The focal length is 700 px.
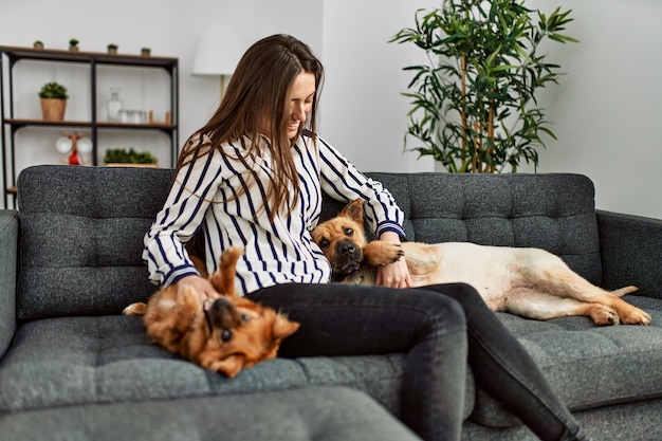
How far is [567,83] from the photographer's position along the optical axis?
374 cm

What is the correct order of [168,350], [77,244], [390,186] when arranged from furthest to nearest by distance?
[390,186] → [77,244] → [168,350]

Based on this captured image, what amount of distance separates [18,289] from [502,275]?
5.00ft

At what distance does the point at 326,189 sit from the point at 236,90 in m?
0.49

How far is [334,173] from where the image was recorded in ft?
7.43

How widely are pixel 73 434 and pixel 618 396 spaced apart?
1392 mm

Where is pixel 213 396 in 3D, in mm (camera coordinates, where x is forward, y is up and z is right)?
(1440, -362, -243)

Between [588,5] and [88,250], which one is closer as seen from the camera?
[88,250]

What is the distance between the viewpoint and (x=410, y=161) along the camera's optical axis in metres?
5.04

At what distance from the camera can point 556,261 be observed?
2.38 m

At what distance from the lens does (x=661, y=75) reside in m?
3.18

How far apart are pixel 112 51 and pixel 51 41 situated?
0.59 meters

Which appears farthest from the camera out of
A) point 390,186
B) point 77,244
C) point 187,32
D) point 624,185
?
point 187,32

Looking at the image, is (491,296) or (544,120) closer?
(491,296)

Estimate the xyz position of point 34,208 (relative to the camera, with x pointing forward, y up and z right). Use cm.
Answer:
(212, 4, -90)

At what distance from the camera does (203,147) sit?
6.42 ft

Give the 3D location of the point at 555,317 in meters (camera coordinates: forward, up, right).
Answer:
(2.24, -0.31, 0.72)

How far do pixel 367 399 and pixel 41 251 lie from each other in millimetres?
1188

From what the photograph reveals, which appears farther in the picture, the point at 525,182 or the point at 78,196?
the point at 525,182

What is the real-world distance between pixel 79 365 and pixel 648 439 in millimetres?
1553

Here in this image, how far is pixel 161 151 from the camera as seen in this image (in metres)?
6.11

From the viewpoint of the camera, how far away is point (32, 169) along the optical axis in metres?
2.16

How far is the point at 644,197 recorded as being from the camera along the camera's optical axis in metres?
3.28
